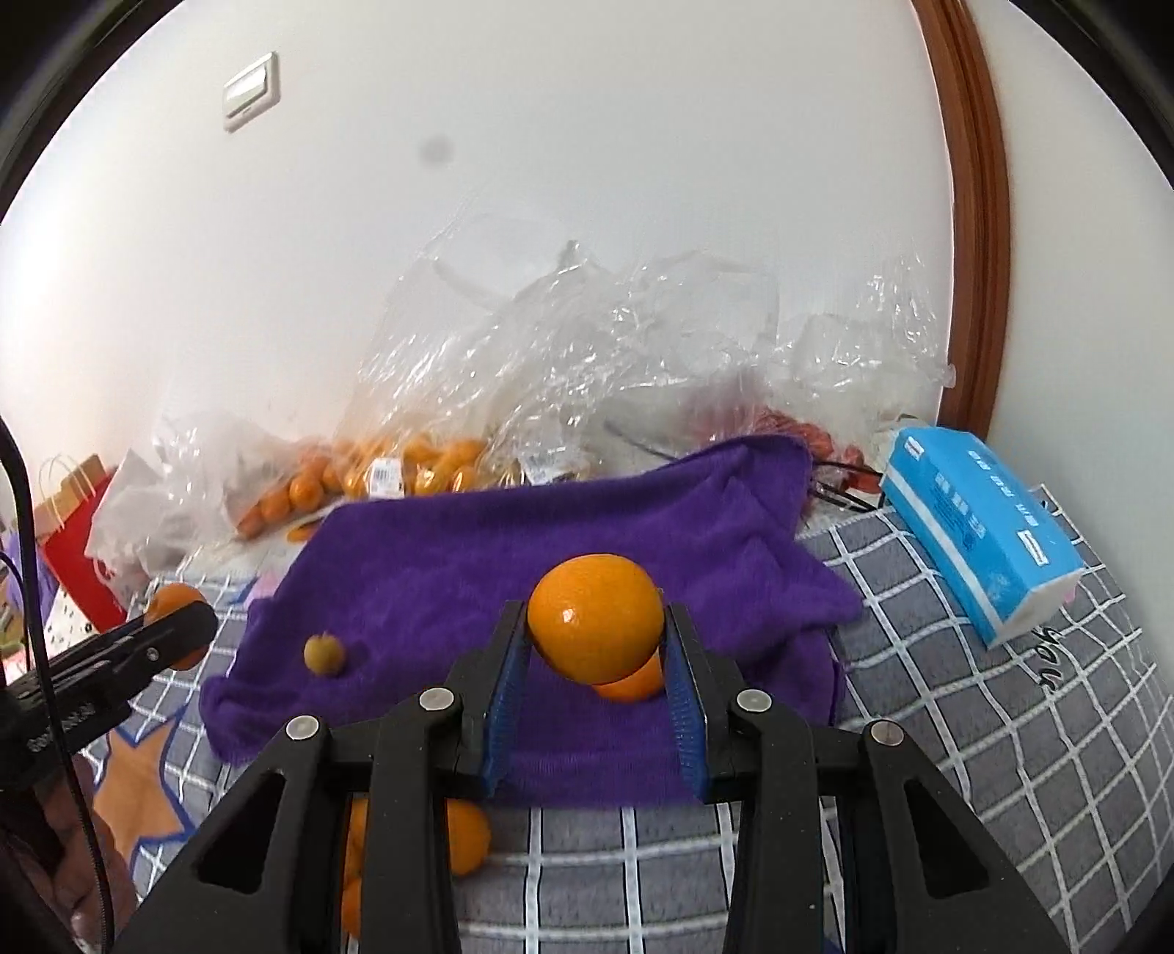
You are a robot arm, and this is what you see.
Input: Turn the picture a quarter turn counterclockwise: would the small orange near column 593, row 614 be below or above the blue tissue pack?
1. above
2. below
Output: 2
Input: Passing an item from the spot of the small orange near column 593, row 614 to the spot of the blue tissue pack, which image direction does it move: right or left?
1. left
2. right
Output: 2
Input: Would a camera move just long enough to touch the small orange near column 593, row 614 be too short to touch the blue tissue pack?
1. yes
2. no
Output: 1
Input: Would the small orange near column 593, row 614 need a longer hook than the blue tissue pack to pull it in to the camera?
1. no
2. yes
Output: 1
